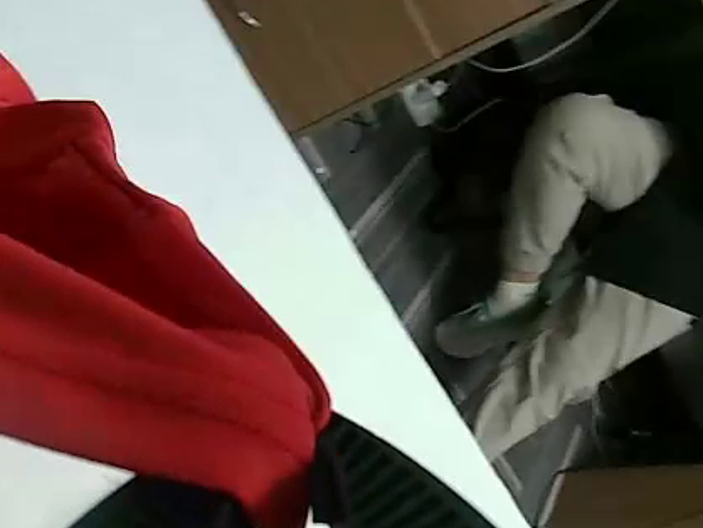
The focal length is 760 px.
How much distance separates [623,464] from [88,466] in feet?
5.811

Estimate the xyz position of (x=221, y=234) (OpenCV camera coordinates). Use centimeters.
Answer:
(-7.4, -1.7, 43.0)

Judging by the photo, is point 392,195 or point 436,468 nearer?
point 436,468

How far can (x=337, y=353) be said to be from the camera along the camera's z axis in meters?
0.472

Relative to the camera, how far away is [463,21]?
1146 millimetres

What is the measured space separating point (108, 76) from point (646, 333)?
1.205 metres

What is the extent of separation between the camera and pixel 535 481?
175.3 cm

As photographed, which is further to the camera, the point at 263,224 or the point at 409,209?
the point at 409,209

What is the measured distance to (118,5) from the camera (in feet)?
1.373

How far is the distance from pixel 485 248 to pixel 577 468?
0.619 metres

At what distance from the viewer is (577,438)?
1942 mm

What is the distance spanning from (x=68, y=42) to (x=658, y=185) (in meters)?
1.229

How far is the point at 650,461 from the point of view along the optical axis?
1.879m

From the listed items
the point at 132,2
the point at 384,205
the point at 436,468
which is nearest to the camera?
the point at 132,2

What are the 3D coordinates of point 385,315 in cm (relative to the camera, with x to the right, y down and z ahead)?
(2.3, 3.5, 51.3)

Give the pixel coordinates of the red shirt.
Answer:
[5,283]

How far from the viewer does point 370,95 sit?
127.6cm

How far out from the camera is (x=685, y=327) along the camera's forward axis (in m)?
1.440
